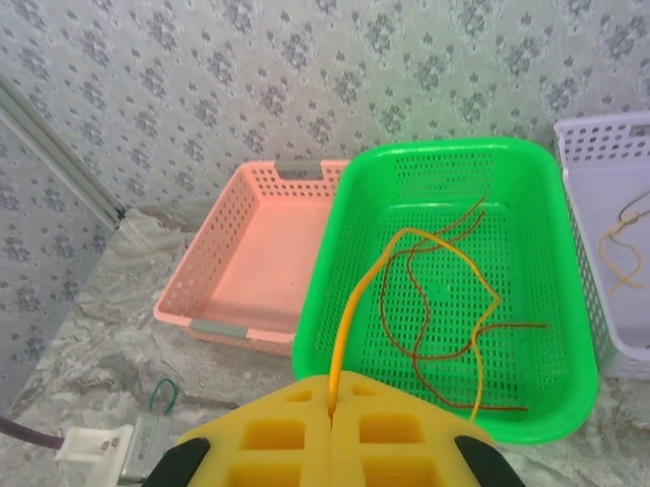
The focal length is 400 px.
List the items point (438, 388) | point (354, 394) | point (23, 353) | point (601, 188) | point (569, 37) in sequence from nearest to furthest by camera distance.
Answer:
point (354, 394), point (438, 388), point (569, 37), point (601, 188), point (23, 353)

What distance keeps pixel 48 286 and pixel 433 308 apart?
663 mm

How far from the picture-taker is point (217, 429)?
0.220ft

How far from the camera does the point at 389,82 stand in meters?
0.559

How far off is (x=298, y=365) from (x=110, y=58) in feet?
1.728

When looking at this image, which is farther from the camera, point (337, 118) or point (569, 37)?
point (337, 118)

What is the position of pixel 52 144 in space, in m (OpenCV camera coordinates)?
(-0.491, -0.178, 0.703)

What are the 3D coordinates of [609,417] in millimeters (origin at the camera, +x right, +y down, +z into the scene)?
(271, 166, 375)

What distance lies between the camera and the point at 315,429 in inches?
2.64

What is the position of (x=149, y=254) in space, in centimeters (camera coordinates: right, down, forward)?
(-31.4, 1.8, 70.2)

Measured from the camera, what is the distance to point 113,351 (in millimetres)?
581

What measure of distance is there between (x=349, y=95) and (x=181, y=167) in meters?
0.349

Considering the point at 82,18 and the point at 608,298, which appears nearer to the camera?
the point at 608,298

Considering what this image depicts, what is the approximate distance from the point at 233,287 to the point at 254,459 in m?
0.554

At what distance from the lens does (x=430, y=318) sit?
1.574 feet

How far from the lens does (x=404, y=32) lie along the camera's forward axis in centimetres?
50.5

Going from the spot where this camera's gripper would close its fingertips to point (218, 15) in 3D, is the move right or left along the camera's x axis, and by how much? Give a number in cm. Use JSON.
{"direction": "left", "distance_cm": 14.2}

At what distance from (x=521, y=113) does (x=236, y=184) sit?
0.444 m

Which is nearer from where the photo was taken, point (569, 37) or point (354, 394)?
point (354, 394)

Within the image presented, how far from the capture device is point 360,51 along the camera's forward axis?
53.0cm

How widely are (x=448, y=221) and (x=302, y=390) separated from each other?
52.1 centimetres

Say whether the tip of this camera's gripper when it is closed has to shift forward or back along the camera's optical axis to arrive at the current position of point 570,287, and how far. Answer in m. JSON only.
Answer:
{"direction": "forward", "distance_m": 0.271}

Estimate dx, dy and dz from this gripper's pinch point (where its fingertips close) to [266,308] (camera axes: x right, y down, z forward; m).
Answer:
(-0.085, 0.056, 0.463)

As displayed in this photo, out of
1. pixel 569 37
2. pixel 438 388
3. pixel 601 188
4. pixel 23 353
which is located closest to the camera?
pixel 438 388

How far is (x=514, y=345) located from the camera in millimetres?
436

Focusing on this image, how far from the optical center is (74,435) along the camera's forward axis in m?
0.262

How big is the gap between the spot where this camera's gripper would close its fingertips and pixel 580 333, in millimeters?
328
